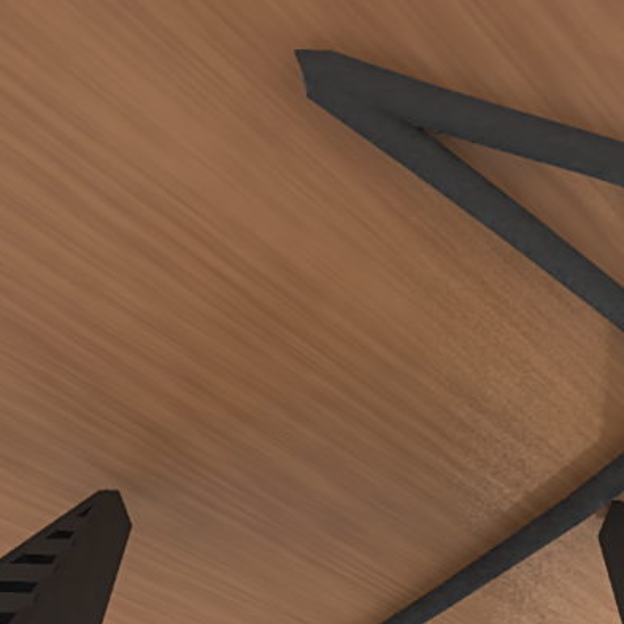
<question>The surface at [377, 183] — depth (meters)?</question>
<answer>0.08</answer>
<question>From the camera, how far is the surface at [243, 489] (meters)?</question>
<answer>0.12</answer>
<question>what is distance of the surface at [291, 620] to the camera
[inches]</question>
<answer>6</answer>
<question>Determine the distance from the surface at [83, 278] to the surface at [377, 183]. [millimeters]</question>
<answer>54</answer>
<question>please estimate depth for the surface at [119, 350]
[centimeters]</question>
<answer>10</answer>
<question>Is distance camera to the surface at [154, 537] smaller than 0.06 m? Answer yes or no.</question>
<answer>no</answer>
